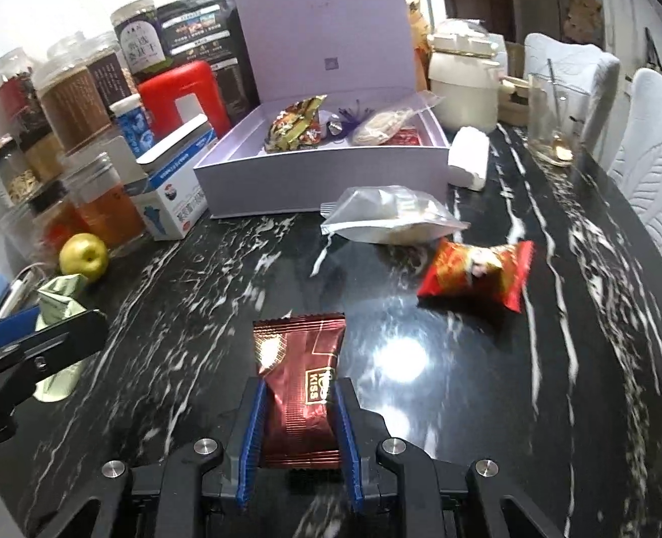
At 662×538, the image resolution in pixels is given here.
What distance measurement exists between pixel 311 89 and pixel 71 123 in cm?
30.7

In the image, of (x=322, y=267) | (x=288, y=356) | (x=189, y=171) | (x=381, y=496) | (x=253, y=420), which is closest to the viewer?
(x=381, y=496)

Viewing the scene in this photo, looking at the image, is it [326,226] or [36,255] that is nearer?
[326,226]

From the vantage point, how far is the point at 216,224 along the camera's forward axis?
283 millimetres

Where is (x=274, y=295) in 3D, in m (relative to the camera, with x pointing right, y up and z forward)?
(-0.038, -0.018, 0.206)

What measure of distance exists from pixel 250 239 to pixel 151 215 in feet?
0.341

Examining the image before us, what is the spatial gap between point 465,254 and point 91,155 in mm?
321

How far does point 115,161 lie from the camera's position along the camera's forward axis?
0.213m

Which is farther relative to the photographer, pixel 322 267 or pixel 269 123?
pixel 269 123

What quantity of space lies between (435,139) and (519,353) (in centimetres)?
21.1

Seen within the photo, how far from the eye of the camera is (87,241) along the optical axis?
230mm

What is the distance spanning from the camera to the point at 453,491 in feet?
0.193

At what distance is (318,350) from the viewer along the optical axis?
0.122 metres

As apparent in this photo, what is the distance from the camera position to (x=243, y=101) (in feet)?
1.350

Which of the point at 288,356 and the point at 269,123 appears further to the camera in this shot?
the point at 269,123

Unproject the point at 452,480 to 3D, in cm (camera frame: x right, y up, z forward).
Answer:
(3.4, -5.3, 6.3)

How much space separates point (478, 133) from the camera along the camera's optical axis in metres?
0.329

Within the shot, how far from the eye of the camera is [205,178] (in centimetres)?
25.8

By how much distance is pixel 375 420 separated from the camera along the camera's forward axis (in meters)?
0.092

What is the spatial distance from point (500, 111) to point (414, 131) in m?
0.210

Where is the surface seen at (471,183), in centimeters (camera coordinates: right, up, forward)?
(13.4, 8.4, 26.9)

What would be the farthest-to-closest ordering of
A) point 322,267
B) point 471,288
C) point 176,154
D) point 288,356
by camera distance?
point 176,154 > point 322,267 > point 471,288 > point 288,356

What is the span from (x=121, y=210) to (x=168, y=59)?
206 millimetres
